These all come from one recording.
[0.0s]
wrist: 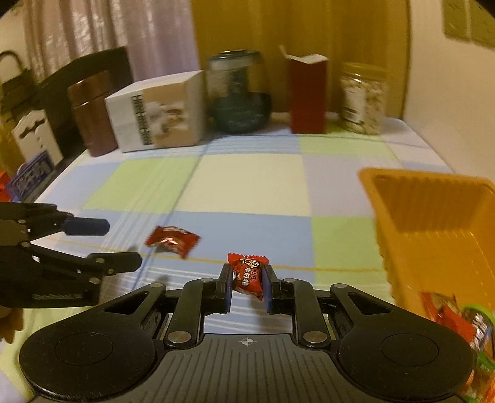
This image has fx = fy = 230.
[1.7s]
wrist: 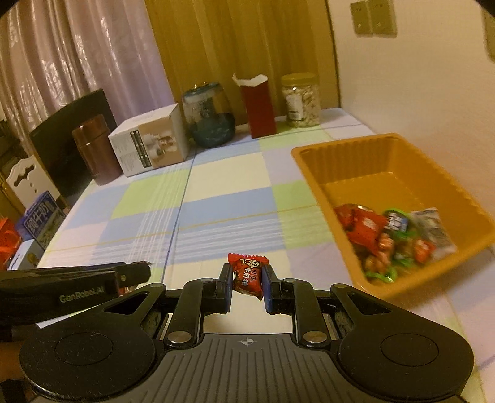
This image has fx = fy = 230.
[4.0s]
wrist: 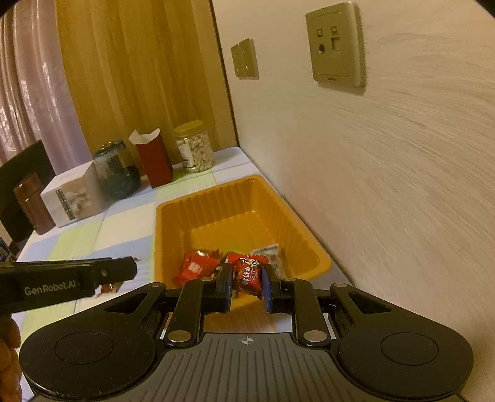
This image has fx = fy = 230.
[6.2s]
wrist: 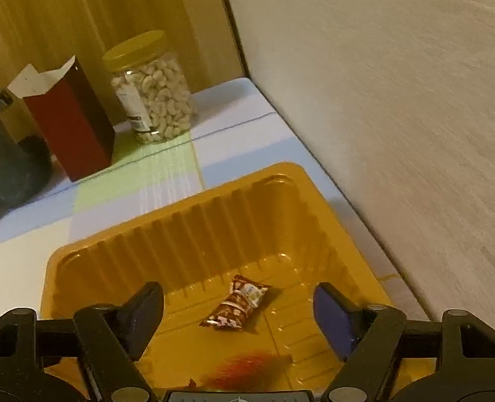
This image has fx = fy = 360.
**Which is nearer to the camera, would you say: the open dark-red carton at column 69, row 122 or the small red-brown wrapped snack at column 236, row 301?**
the small red-brown wrapped snack

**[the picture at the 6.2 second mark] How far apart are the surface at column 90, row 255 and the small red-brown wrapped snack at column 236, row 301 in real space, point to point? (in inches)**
4.7in

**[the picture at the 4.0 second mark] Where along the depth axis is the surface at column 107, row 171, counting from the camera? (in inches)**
22.8in

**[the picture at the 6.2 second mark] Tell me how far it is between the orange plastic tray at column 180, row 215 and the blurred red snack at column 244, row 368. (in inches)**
4.7in

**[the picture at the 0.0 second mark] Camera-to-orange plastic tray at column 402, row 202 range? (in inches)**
7.7in

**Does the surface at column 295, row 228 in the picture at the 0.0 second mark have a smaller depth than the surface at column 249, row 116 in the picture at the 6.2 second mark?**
yes

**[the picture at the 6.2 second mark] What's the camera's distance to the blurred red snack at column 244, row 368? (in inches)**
9.2in

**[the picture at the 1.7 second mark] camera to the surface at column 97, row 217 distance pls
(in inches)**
18.5in

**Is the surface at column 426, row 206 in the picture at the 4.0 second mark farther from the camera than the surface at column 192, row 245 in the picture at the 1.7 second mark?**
no

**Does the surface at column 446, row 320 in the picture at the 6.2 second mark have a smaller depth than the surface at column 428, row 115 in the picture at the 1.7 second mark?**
yes

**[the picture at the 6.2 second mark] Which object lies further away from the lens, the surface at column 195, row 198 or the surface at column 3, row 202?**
the surface at column 3, row 202

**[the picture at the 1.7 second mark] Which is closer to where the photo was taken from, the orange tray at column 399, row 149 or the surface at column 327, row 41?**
the orange tray at column 399, row 149

